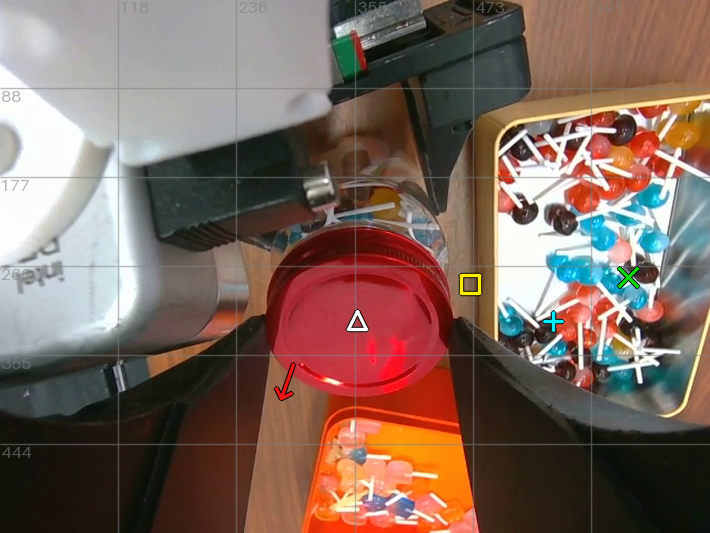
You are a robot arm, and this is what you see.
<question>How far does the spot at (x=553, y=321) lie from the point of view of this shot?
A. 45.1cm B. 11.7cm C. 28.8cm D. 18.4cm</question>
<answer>C</answer>
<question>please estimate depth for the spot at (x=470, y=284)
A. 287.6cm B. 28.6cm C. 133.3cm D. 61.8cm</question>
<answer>B</answer>
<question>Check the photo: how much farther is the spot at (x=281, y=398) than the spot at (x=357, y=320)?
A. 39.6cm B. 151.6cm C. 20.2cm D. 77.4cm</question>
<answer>C</answer>
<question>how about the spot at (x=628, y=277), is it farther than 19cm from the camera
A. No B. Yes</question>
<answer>B</answer>
